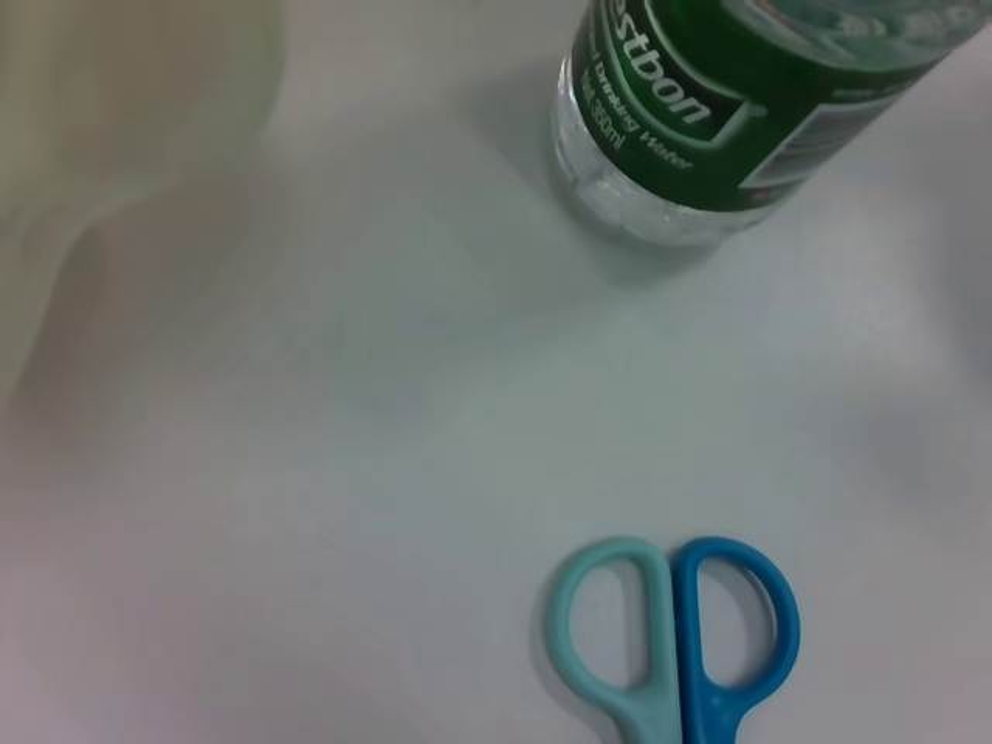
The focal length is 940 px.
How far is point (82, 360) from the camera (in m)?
0.199
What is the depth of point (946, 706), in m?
0.211
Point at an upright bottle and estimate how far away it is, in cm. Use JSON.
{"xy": [729, 109], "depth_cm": 17.1}
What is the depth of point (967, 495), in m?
0.225
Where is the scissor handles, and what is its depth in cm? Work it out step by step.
Position in the image: (667, 636)
Endpoints: (544, 640), (800, 640)
Size in the image = 800 - 544 = 256 px
True size ~ 5.5 cm
Depth = focal length * true size / size in the image = 940 * 5.5 / 256 = 20.2 cm
